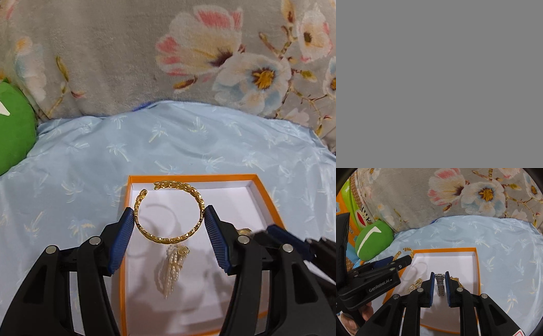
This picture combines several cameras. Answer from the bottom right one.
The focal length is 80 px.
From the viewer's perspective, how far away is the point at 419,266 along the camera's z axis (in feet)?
0.824

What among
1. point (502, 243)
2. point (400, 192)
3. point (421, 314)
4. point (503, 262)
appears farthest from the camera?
point (400, 192)

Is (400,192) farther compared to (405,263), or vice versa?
(400,192)

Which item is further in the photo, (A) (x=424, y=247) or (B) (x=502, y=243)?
(A) (x=424, y=247)

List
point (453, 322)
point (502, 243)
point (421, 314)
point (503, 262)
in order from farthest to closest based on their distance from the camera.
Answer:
point (502, 243)
point (503, 262)
point (421, 314)
point (453, 322)

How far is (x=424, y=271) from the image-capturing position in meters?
0.229

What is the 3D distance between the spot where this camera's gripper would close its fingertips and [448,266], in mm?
98

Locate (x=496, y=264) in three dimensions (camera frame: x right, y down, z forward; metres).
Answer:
(0.152, 0.026, 0.178)

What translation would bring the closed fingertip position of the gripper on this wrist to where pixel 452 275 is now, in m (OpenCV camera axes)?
(0.031, 0.017, 0.068)

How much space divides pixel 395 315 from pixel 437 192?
39.8 cm

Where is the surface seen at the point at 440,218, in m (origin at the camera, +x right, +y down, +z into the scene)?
(0.001, -0.193, 0.391)

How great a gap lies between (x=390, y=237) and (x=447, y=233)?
405 millimetres

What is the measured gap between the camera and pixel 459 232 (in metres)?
0.293

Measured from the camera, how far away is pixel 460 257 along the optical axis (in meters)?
0.234

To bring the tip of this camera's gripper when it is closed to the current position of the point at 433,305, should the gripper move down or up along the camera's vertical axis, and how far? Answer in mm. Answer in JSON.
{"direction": "down", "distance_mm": 74}

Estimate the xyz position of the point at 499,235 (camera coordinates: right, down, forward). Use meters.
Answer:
(0.219, -0.071, 0.228)

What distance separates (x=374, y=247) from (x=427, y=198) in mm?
442

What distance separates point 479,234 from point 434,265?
7.54 inches

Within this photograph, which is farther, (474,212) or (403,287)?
(474,212)

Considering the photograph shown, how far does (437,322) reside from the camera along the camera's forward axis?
11.8cm

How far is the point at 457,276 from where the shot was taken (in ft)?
0.625

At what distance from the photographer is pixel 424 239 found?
35.1 cm

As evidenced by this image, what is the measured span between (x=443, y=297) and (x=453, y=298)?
0.107 meters

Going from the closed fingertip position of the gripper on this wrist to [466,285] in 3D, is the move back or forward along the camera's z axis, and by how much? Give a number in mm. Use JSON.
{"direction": "forward", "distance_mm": 38}

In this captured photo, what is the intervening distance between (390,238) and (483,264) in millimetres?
553

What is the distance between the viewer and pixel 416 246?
0.335m

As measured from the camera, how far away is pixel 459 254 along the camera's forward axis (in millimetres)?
236
